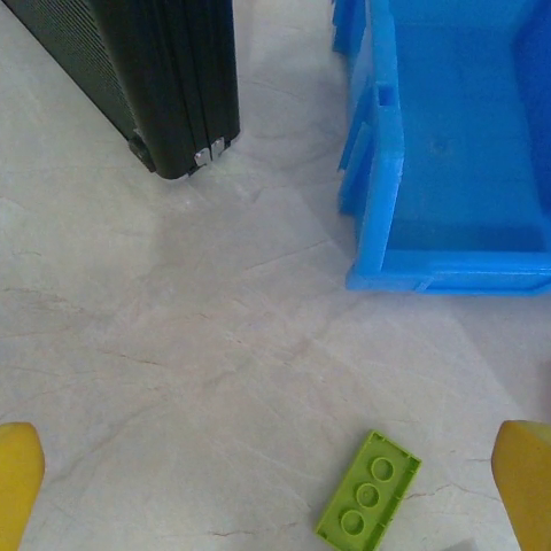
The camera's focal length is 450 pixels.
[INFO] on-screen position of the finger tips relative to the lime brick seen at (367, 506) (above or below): above
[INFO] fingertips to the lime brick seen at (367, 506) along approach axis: 9.5 centimetres
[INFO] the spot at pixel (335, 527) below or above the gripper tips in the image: below
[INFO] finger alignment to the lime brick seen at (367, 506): 5.6 centimetres right, then 14.6 centimetres down
